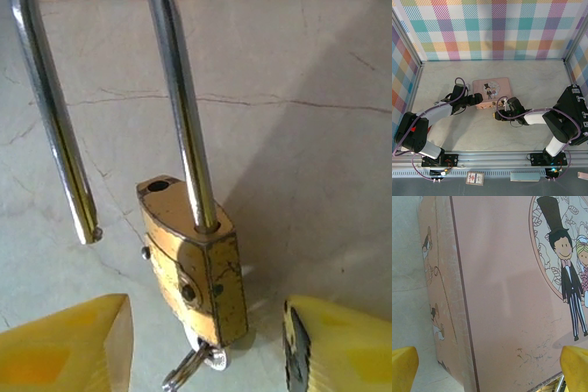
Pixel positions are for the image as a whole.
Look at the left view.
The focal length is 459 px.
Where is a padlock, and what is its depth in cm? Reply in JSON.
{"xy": [193, 268], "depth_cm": 9.1}
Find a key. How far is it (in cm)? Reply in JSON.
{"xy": [186, 371], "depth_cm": 10.7}
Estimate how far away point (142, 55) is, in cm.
13.1
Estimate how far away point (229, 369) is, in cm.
10.6
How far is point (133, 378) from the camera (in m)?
0.125
